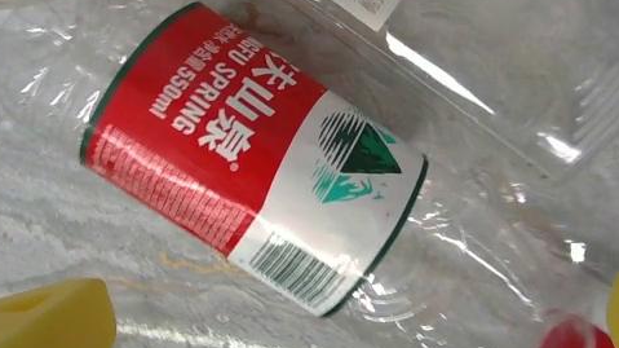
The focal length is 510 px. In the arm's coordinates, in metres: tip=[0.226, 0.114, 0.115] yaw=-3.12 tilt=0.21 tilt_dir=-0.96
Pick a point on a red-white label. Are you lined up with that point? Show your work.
Red-white label: pixel (208, 128)
Spot straight below the gripper: (383, 172)
Offset right in the picture: about -0.049 m
Offset up in the picture: about 0.016 m
Picture right, in the arm's axes = (cos(yaw), sin(yaw)) = (cos(-3.12), sin(-3.12)) = (-1.000, -0.022)
Picture up, in the arm's axes = (-sin(yaw), cos(yaw)) = (0.022, -1.000)
Move = offset right * picture right + offset up * picture up = -0.049 * (-1.000, -0.022) + 0.016 * (0.022, -1.000) = (0.049, -0.015) m
Target = tip + move = (0.226, 0.114) + (0.049, -0.015) = (0.275, 0.099) m
Distance to move = sqrt(0.049^2 + (-0.015)^2) = 0.051 m
Lined up (within 0.02 m)? 0.051 >= 0.02, so no
